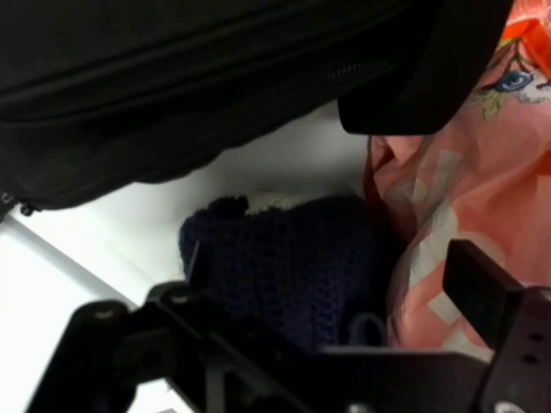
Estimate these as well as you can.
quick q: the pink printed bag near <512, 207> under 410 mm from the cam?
Yes
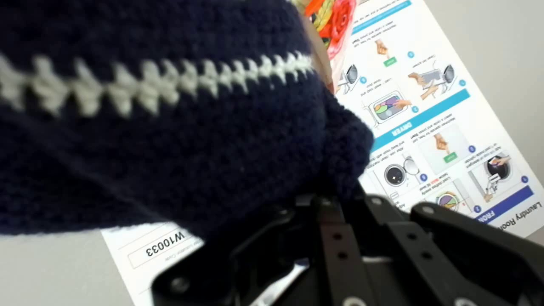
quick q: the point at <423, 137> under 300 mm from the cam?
No
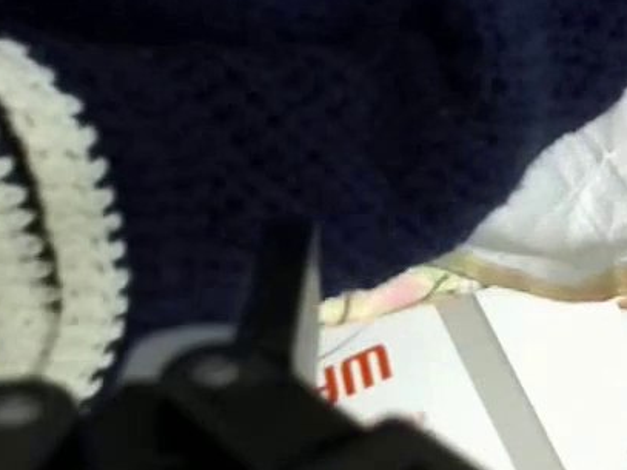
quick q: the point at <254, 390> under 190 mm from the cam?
Yes
